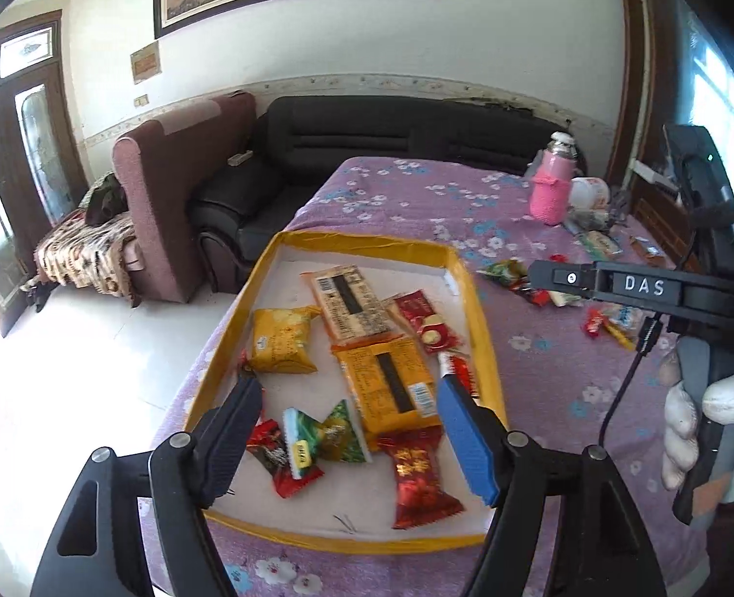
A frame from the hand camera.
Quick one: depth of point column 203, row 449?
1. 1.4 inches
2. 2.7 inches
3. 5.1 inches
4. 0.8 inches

2

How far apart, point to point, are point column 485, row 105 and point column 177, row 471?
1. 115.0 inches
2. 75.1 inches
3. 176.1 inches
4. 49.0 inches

2

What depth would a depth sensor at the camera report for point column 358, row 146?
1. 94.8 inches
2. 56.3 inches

2

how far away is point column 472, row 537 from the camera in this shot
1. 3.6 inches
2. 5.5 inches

2

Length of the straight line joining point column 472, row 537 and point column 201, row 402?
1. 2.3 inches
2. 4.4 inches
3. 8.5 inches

3

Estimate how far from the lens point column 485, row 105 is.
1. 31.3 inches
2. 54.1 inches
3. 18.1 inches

2

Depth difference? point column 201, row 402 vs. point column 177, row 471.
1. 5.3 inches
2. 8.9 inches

1

